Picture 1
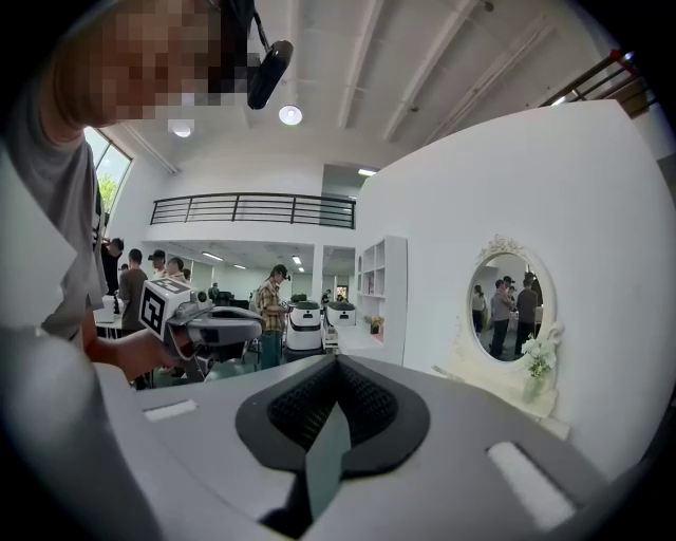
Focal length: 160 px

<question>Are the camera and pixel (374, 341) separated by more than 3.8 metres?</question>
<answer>no</answer>
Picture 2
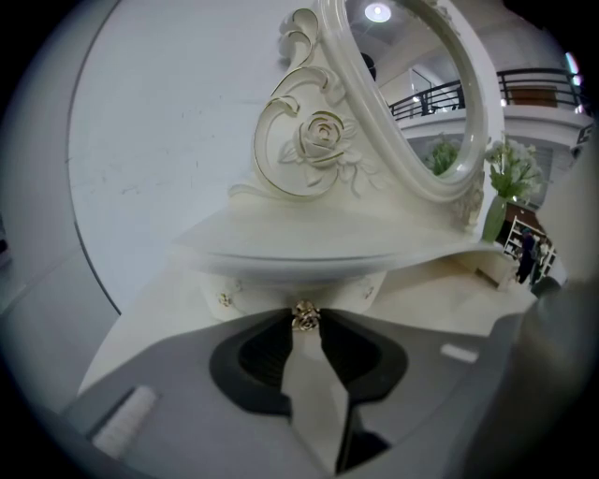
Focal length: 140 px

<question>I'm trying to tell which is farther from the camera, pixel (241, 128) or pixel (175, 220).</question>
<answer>pixel (175, 220)</answer>
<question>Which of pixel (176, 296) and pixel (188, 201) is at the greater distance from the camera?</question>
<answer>pixel (188, 201)</answer>
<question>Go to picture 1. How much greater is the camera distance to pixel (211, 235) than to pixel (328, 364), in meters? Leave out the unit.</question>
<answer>3.14</answer>
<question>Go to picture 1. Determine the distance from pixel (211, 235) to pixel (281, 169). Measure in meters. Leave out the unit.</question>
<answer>2.44</answer>
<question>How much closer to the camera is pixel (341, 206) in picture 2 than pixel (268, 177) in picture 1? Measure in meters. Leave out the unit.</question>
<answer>3.42</answer>
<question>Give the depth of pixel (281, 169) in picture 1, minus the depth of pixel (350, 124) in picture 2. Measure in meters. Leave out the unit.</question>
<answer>3.53</answer>
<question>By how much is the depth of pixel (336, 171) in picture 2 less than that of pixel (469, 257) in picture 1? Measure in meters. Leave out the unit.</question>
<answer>0.66</answer>
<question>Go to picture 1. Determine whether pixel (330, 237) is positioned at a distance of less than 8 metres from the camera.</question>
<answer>yes</answer>
